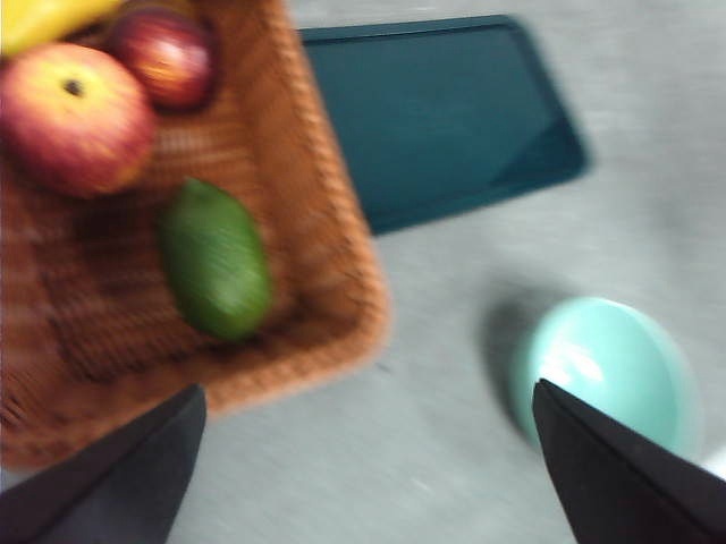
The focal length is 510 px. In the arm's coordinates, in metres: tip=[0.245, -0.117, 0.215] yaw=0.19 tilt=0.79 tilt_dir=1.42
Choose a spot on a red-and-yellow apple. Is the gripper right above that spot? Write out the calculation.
Red-and-yellow apple: pixel (74, 118)
Spot straight below the gripper: (268, 444)
Offset right in the image: about -0.108 m
Offset up in the image: about 0.137 m
Image right, in the arm's axes = (cos(yaw), sin(yaw)) = (cos(0.19), sin(0.19)) = (0.982, 0.189)
Image up, in the arm's axes = (-sin(yaw), cos(yaw)) = (-0.189, 0.982)
Move = offset right * image right + offset up * image up = -0.108 * (0.982, 0.189) + 0.137 * (-0.189, 0.982) = (-0.132, 0.114) m
New position = tip + move = (0.245, -0.117) + (-0.132, 0.114) = (0.113, -0.003) m
Distance to move = sqrt((-0.132)^2 + 0.114^2) = 0.174 m
Lined up (within 0.02 m)? 0.174 >= 0.02, so no
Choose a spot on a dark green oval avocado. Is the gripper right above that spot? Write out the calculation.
Dark green oval avocado: pixel (214, 261)
Spot straight below the gripper: (268, 444)
Offset right in the image: about -0.040 m
Offset up in the image: about 0.081 m
Image right, in the arm's axes = (cos(yaw), sin(yaw)) = (cos(0.19), sin(0.19)) = (0.982, 0.189)
Image up, in the arm's axes = (-sin(yaw), cos(yaw)) = (-0.189, 0.982)
Move = offset right * image right + offset up * image up = -0.040 * (0.982, 0.189) + 0.081 * (-0.189, 0.982) = (-0.055, 0.072) m
New position = tip + move = (0.245, -0.117) + (-0.055, 0.072) = (0.190, -0.045) m
Distance to move = sqrt((-0.055)^2 + 0.072^2) = 0.091 m
Lined up (within 0.02 m)? 0.091 >= 0.02, so no
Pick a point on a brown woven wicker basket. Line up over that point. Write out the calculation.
Brown woven wicker basket: pixel (330, 249)
Spot straight below the gripper: (268, 444)
Offset right in the image: about 0.022 m
Offset up in the image: about 0.104 m
Image right, in the arm's axes = (cos(yaw), sin(yaw)) = (cos(0.19), sin(0.19)) = (0.982, 0.189)
Image up, in the arm's axes = (-sin(yaw), cos(yaw)) = (-0.189, 0.982)
Move = offset right * image right + offset up * image up = 0.022 * (0.982, 0.189) + 0.104 * (-0.189, 0.982) = (0.002, 0.106) m
New position = tip + move = (0.245, -0.117) + (0.002, 0.106) = (0.247, -0.011) m
Distance to move = sqrt(0.002^2 + 0.106^2) = 0.106 m
Lined up to begin with (within 0.02 m)? 0.106 >= 0.02, so no
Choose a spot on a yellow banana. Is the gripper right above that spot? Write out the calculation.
Yellow banana: pixel (45, 17)
Spot straight below the gripper: (268, 444)
Offset right in the image: about -0.138 m
Offset up in the image: about 0.208 m
Image right, in the arm's axes = (cos(yaw), sin(yaw)) = (cos(0.19), sin(0.19)) = (0.982, 0.189)
Image up, in the arm's axes = (-sin(yaw), cos(yaw)) = (-0.189, 0.982)
Move = offset right * image right + offset up * image up = -0.138 * (0.982, 0.189) + 0.208 * (-0.189, 0.982) = (-0.175, 0.178) m
New position = tip + move = (0.245, -0.117) + (-0.175, 0.178) = (0.070, 0.061) m
Distance to move = sqrt((-0.175)^2 + 0.178^2) = 0.250 m
Lined up (within 0.02 m)? 0.250 >= 0.02, so no
